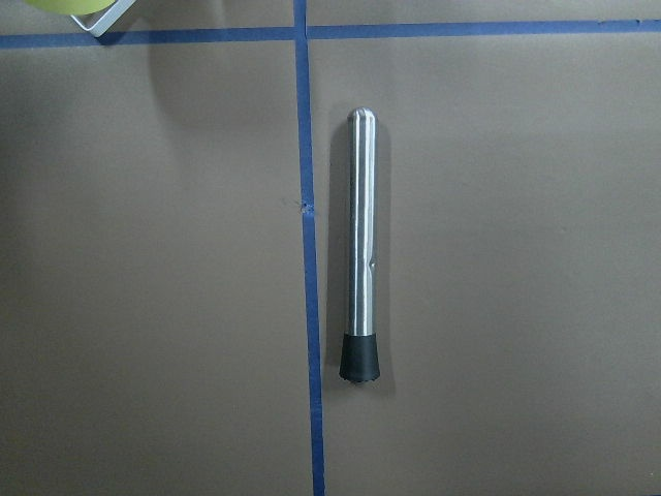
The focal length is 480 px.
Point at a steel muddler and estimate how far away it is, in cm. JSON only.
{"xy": [363, 248], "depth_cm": 36.6}
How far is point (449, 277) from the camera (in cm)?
38.8
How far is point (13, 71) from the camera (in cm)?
36.0
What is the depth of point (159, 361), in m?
0.39
